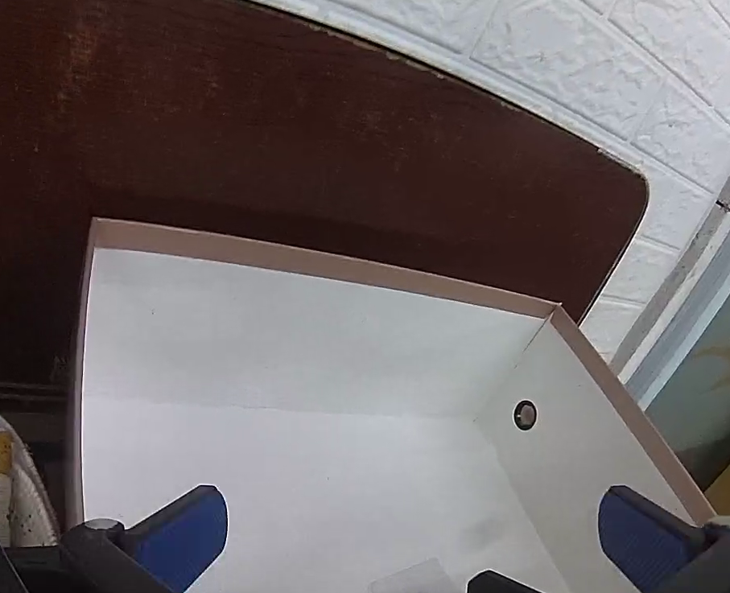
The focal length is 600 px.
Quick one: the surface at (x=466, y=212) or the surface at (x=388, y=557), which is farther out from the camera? the surface at (x=466, y=212)
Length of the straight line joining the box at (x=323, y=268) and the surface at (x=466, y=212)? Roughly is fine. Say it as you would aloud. one hundred six millimetres
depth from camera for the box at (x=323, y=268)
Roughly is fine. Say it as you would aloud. three hundred sixteen millimetres
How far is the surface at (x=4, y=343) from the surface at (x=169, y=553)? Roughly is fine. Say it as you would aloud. two hundred thirty-three millimetres
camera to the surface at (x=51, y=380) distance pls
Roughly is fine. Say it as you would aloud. three hundred seven millimetres
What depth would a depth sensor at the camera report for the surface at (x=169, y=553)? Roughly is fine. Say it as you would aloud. one hundred nine millimetres
